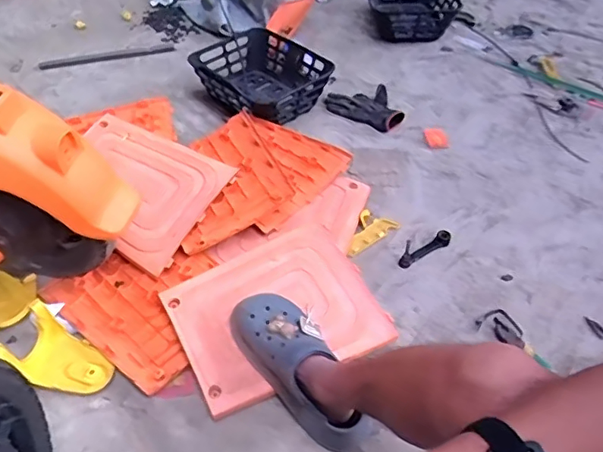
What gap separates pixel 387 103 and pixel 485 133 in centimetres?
26.7

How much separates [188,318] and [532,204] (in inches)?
30.82

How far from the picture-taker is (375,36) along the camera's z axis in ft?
5.887

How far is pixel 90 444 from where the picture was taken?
2.588 feet

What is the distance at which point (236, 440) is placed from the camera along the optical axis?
0.791m

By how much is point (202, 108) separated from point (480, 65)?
89.1 cm

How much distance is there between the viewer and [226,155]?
3.789ft

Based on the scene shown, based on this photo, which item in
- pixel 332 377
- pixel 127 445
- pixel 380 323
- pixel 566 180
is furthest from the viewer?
pixel 566 180

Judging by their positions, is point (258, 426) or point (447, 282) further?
point (447, 282)

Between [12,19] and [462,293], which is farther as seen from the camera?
[12,19]

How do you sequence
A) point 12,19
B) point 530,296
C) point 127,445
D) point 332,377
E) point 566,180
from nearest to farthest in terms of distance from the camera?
1. point 332,377
2. point 127,445
3. point 530,296
4. point 566,180
5. point 12,19

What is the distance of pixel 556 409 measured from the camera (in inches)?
13.92

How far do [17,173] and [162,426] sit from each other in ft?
1.410

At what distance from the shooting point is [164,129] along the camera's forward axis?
1.231 meters

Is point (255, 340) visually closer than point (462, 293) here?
Yes

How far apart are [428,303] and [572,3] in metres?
1.778

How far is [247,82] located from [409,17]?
0.702 meters

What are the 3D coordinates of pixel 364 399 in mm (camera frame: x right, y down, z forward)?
(76, 209, 644)

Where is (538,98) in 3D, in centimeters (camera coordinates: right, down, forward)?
(67.2, -36.2, 153.0)

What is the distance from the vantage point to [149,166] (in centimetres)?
106.1

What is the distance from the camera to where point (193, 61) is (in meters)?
1.352

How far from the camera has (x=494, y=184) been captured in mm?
1260

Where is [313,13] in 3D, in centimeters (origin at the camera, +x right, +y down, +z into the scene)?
(4.2, -75.2, 187.6)
